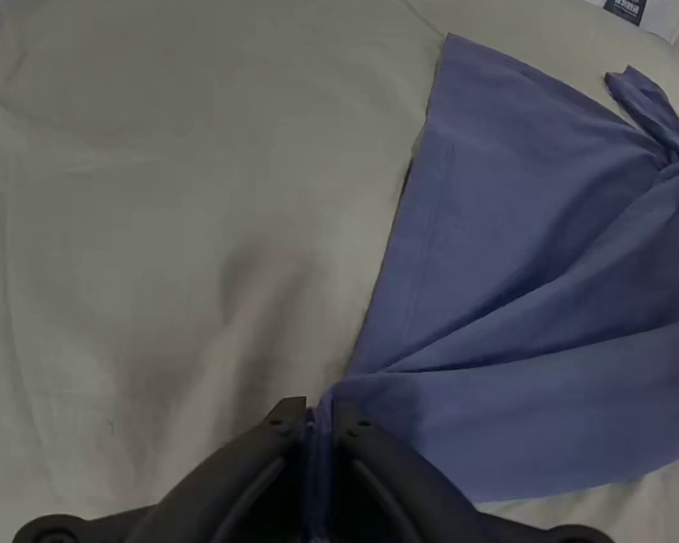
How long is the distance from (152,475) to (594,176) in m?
0.312

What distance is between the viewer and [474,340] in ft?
0.518

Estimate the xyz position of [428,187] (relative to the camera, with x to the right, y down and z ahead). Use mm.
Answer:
(50, -46, 194)

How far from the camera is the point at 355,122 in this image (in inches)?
8.32

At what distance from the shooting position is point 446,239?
7.13 inches

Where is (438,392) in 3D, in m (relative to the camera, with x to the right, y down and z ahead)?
(0.043, 0.052, 0.146)

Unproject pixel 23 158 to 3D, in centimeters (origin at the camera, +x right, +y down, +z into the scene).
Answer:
(-21.5, -7.5, 17.4)

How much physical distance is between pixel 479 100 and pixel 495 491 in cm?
25.2

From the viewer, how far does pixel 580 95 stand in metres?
0.271

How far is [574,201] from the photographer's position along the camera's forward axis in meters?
0.202

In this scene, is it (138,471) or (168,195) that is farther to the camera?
(168,195)

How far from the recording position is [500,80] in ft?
0.838

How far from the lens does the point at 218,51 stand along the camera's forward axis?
0.802 ft

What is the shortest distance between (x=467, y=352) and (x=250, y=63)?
0.244 metres

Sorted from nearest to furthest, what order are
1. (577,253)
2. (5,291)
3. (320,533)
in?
(320,533)
(5,291)
(577,253)

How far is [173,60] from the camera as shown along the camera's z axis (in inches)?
9.22

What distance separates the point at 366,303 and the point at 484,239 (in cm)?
7.6

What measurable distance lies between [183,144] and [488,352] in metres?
0.199

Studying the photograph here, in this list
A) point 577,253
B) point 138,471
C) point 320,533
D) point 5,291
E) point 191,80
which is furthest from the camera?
point 191,80

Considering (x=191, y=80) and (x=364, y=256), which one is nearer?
(x=364, y=256)

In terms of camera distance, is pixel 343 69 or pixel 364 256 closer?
pixel 364 256

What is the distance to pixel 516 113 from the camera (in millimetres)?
239

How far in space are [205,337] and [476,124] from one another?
0.708 feet
